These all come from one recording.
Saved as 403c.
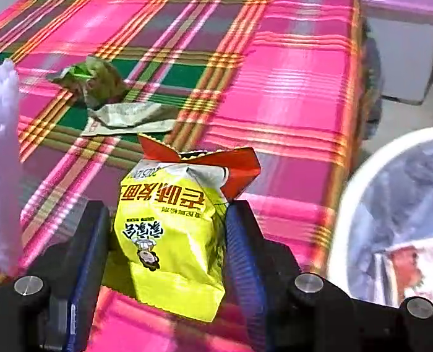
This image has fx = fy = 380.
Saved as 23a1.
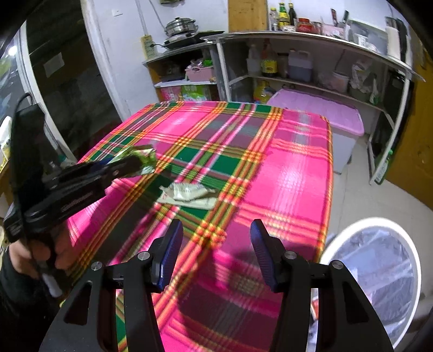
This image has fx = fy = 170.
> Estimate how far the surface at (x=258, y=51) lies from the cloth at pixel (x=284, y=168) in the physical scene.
approx. 1081 mm
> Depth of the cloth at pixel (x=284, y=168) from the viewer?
approx. 219 mm
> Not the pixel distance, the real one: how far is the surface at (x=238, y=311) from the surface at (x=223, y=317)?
approx. 14 mm
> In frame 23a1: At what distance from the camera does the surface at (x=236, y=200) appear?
approx. 199 mm
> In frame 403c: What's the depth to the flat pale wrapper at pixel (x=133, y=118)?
approx. 308 mm
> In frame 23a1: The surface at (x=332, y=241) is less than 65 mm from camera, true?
no
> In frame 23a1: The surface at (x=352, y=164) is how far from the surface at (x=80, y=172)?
approx. 1251 mm
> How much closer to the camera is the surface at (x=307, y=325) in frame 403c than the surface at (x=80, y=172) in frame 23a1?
80 mm
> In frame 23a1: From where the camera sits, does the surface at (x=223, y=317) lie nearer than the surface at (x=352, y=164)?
yes
